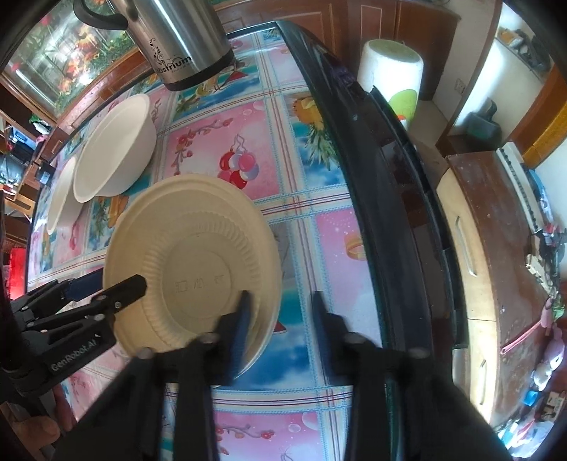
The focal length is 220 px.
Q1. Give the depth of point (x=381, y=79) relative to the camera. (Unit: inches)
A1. Depth: 25.0 inches.

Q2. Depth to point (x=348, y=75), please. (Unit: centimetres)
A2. 20.7 centimetres.

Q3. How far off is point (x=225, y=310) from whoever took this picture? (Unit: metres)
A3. It's about 0.155 metres away.

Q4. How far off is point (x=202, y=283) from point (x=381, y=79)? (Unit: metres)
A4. Around 0.945 metres, point to point.

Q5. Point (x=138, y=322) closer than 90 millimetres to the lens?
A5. nope

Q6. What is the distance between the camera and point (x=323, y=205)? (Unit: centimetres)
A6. Point (x=323, y=205) sits about 16.2 centimetres away.

